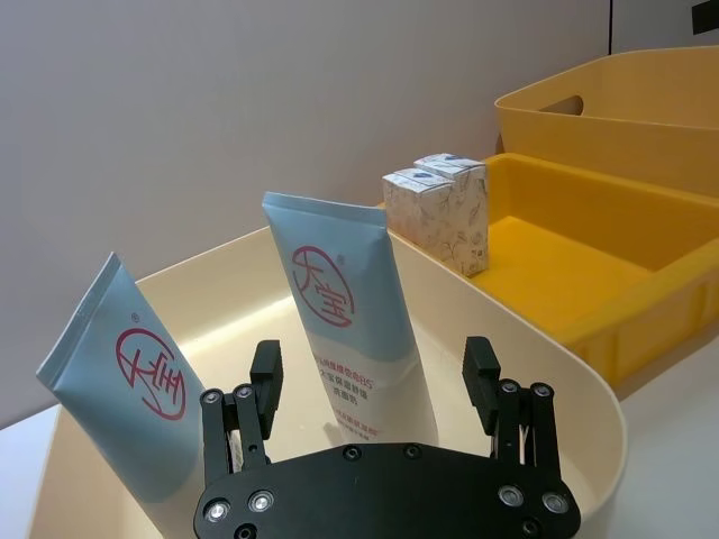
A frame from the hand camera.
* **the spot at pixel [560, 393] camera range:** 21.4cm
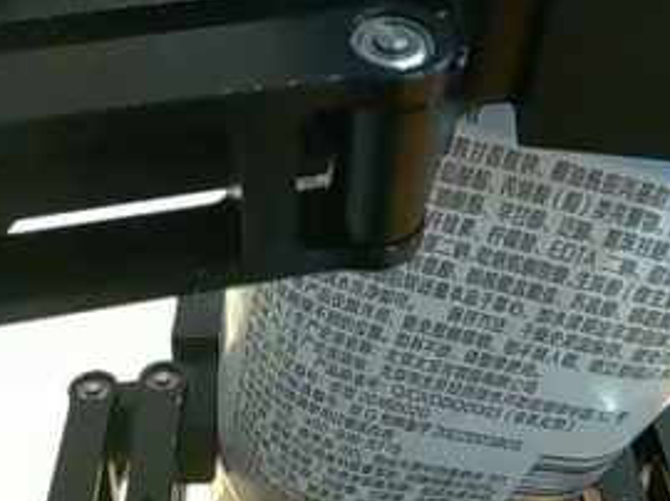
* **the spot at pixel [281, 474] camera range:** 13.0cm
